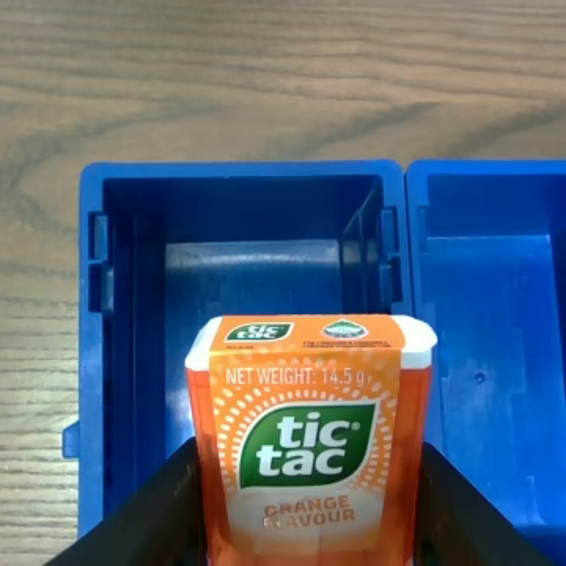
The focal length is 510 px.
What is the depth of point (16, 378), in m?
0.222
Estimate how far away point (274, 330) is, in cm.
8.2
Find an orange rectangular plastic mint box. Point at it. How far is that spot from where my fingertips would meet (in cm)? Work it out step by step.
Where the fingertips would meet: at (301, 473), depth ≈ 9.6 cm
Orange rectangular plastic mint box: at (308, 384), depth ≈ 7.6 cm
Ahead = object depth - fingertip depth = 7.6 - 9.6 = -2.0 cm
Right of the fingertips ≈ 0.1 cm
Down from the fingertips ≈ -2.1 cm
Straight-line distance = √(ahead² + right² + down²) = √((-2.0)² + 0.1² + (-2.1)²) = 2.9 cm
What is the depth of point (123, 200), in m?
0.167
